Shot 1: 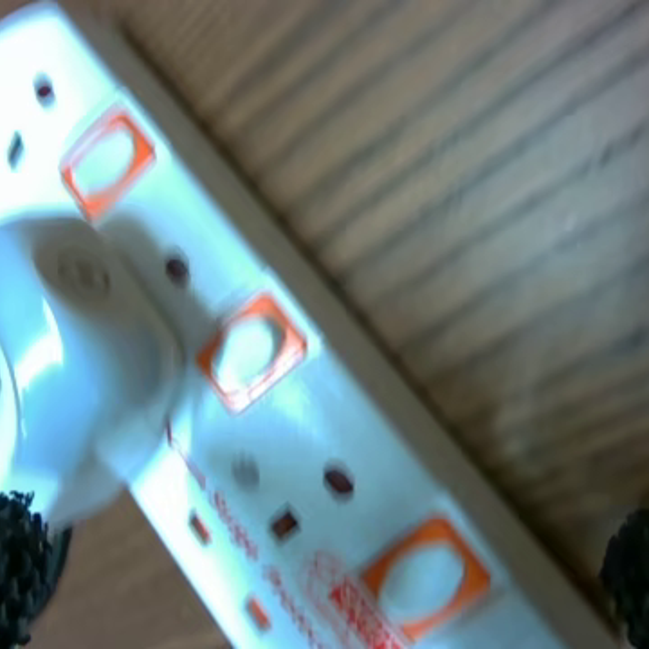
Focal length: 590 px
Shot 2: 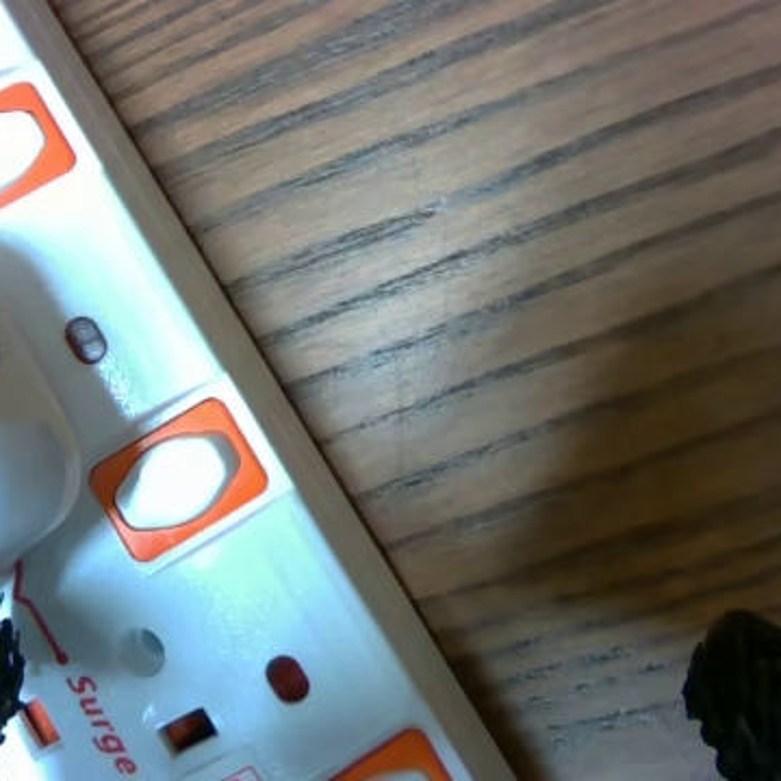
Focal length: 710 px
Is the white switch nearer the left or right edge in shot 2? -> left
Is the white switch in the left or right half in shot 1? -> right
